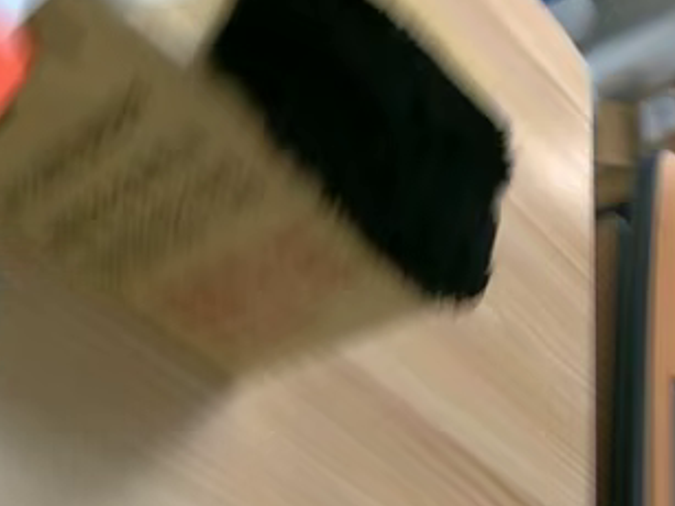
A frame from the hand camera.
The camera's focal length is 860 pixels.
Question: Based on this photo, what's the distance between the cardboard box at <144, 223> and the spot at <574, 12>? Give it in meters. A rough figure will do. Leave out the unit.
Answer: 2.25

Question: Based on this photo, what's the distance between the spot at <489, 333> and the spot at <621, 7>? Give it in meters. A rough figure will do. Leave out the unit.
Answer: 2.31

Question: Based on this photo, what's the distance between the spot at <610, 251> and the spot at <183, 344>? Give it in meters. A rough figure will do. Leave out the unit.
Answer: 0.42

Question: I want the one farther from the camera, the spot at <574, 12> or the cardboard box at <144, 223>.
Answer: spot at <574, 12>

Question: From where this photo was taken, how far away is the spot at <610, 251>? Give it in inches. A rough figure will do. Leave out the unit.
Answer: 24

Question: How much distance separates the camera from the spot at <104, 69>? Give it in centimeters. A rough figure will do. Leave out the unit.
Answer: 20

